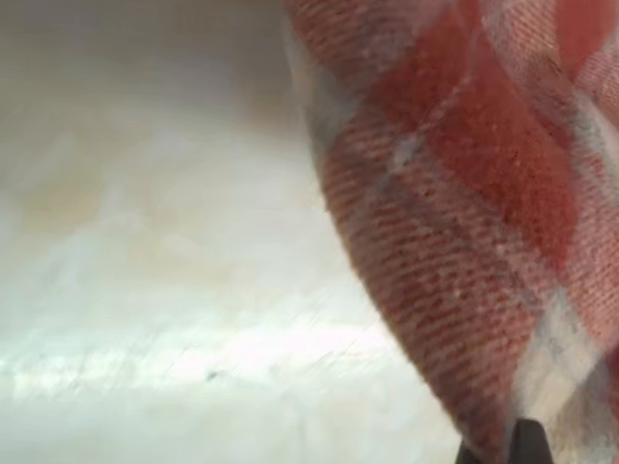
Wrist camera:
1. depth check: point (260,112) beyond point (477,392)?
Yes
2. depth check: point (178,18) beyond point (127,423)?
No
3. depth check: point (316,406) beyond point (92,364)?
Yes
